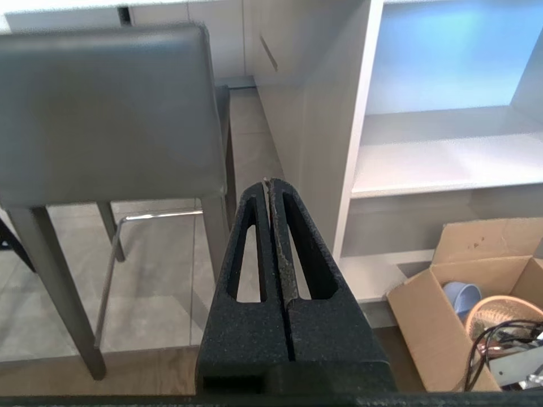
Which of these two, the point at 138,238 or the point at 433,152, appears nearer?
the point at 433,152

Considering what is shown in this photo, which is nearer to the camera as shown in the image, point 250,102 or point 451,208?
point 451,208

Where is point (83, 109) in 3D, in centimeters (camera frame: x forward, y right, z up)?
(48.2, -25.9, 13.0)

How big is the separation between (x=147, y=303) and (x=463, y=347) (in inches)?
31.55

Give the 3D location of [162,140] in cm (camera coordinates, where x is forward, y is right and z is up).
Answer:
(52.3, -16.0, 9.2)

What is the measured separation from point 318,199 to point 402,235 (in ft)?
1.18

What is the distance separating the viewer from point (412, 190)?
737 millimetres

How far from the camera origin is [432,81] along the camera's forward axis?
964 mm

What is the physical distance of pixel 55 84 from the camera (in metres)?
0.46

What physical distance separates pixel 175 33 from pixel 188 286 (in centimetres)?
81.8

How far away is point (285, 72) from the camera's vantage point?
46.74 inches

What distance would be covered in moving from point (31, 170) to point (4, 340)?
0.70 metres

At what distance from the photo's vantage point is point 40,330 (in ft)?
3.18

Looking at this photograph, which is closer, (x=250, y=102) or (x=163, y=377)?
(x=163, y=377)

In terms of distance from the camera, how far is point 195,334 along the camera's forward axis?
38.31 inches

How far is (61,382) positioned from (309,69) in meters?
0.98

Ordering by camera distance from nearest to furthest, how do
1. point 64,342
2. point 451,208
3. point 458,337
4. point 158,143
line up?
point 158,143
point 458,337
point 64,342
point 451,208

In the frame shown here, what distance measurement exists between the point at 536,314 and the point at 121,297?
3.445ft

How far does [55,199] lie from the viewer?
56.0 cm

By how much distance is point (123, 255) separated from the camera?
3.873 ft

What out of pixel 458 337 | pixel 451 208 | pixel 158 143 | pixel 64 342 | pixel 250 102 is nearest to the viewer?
pixel 158 143

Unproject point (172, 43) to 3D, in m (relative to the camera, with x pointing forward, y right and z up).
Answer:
(0.449, -0.124, 0.201)

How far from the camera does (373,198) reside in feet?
3.92
